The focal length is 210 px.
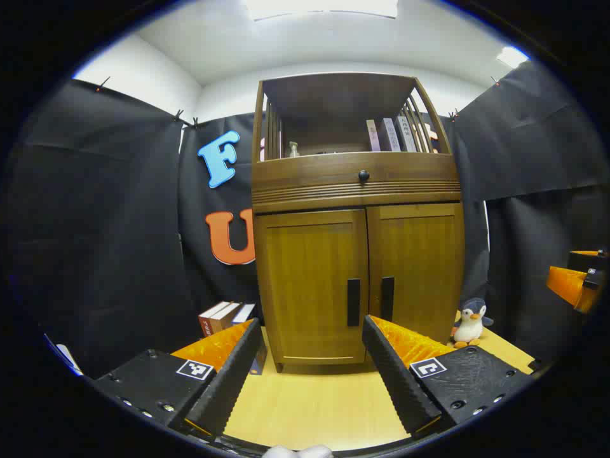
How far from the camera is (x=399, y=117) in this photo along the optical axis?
61.7cm

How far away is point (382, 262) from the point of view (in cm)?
43.5

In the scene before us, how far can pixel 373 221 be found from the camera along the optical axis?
0.440 m

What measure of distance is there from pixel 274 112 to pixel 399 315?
0.883 meters

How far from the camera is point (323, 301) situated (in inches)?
17.85

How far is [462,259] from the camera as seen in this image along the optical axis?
0.403 m

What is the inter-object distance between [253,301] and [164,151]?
975mm

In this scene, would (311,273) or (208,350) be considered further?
(311,273)

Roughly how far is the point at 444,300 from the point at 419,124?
2.271 ft

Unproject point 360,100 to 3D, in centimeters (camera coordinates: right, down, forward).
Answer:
(20.7, -56.5, 62.0)

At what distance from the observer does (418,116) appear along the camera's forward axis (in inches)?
21.64

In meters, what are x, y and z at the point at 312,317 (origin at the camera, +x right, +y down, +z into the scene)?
(0.018, 0.248, 0.458)

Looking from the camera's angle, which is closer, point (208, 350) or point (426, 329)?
point (208, 350)

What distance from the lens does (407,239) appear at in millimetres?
430

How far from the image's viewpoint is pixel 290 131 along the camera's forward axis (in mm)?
825

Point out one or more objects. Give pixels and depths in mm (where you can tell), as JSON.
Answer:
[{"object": "small penguin plush toy", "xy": [469, 323], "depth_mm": 351}, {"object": "brown wooden double-door shoe cabinet", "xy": [356, 254], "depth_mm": 443}, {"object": "pale wooden worktop", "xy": [318, 401]}]

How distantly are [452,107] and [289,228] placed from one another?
159.2 centimetres

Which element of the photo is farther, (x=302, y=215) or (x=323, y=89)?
(x=323, y=89)
